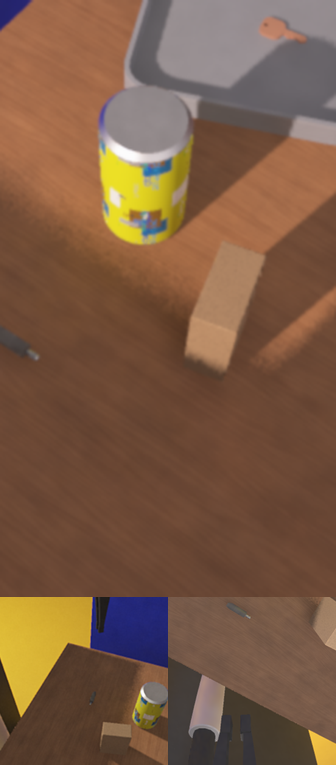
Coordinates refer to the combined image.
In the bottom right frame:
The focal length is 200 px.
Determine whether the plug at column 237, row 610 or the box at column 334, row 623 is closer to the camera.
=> The box is nearer the lens.
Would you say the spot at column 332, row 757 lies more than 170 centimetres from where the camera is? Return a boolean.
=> True
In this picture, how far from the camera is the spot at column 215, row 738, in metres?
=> Somewhere near 0.526 metres.
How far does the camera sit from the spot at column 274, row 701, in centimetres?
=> Looks like 47.4 centimetres.
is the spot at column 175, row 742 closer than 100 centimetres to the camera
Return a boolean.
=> True
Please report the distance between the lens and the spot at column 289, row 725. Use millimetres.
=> Depth: 1189 millimetres.
